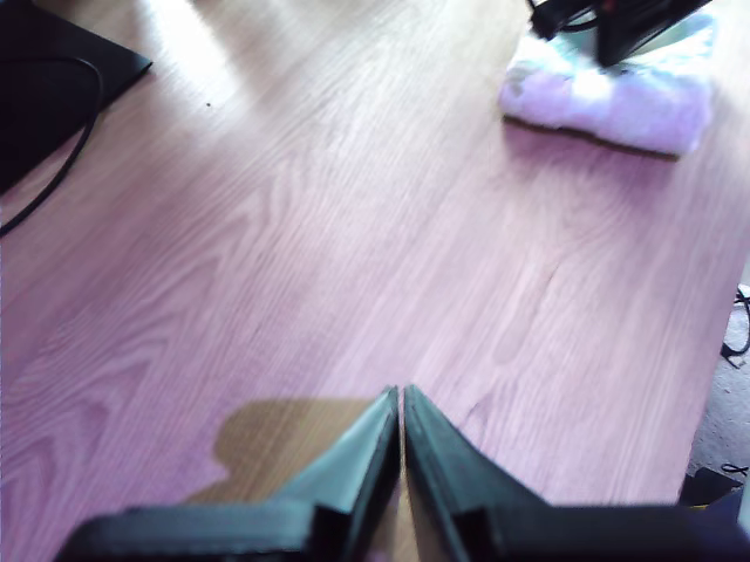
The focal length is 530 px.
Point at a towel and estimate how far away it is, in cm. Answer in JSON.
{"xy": [647, 102], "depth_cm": 31.9}
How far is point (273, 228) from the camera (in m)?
0.334
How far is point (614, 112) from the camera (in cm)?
32.7
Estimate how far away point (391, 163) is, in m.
0.357
